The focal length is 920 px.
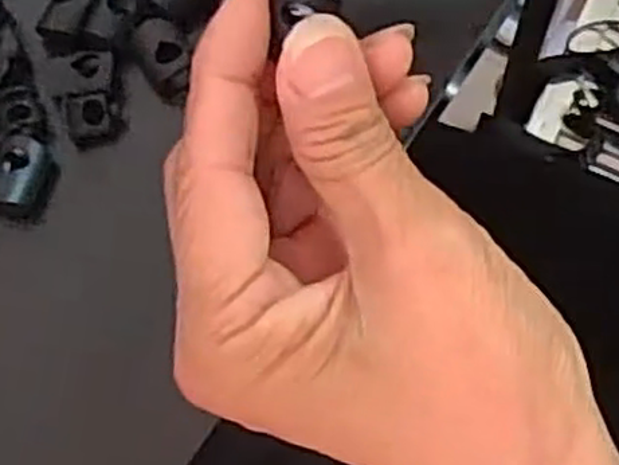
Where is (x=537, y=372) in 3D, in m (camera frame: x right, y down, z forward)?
(0.045, 0.028, 0.182)

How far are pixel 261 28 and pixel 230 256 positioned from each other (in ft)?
0.16

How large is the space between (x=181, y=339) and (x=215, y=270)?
16mm

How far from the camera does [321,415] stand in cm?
19.0

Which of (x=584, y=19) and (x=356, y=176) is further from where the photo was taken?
(x=584, y=19)

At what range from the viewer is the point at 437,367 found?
7.06 inches

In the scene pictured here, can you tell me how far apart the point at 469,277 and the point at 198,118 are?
6.4 centimetres

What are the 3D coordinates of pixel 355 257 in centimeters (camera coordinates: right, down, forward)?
(1.0, 0.5, 19.4)

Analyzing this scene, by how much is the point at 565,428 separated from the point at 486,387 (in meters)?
0.02

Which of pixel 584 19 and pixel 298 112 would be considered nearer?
pixel 298 112

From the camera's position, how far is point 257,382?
186 mm

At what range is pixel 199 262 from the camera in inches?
7.49

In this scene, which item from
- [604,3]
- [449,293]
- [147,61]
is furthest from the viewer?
[604,3]

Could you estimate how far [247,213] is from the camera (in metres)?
0.19

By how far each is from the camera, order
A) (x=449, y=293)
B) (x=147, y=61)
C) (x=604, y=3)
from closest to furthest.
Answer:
1. (x=449, y=293)
2. (x=147, y=61)
3. (x=604, y=3)

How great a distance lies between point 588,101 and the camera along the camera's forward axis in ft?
2.41

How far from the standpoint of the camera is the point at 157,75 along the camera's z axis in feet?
0.89

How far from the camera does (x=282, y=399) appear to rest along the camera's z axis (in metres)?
0.19

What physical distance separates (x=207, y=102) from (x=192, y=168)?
0.01m

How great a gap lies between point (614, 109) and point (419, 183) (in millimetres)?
586

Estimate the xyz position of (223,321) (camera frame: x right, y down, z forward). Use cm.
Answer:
(-1.7, 1.8, 18.8)

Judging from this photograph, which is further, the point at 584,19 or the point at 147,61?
the point at 584,19

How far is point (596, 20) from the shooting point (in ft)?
2.58
